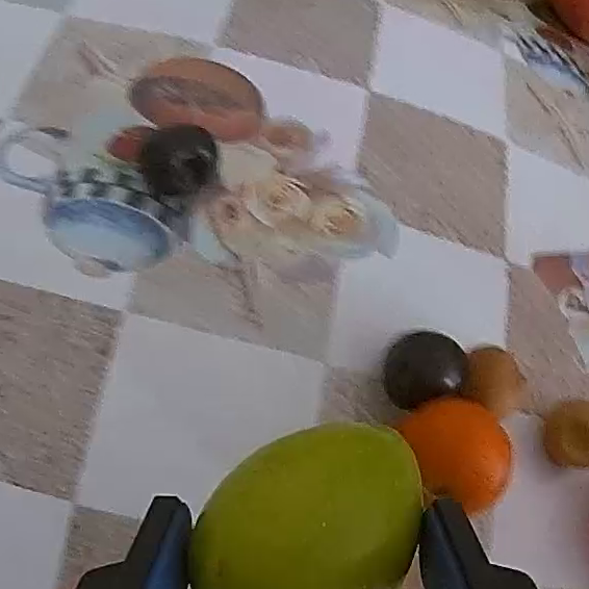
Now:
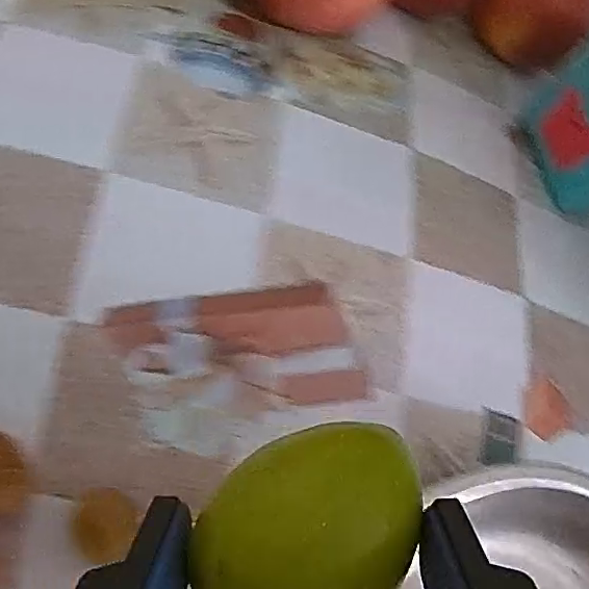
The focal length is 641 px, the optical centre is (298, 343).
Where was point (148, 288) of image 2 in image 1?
[559, 242]
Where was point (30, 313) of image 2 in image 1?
[479, 253]
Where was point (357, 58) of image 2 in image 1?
out of view
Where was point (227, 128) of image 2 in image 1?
[577, 120]
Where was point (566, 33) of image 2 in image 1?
out of view
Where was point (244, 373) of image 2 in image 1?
out of view
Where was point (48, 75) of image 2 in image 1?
[434, 54]
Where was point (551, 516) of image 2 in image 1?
out of view
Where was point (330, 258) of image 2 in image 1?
out of view
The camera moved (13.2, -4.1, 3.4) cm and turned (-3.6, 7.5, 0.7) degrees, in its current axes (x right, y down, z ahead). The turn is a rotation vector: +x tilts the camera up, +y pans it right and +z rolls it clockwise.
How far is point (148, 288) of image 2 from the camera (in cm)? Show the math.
In image 1: (559, 242)
Lens distortion: too large to triangulate
Depth by eye ≈ 23.0 cm
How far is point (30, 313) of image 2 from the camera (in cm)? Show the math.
In image 1: (479, 253)
Lens distortion: too large to triangulate
Depth by eye ≈ 21.1 cm
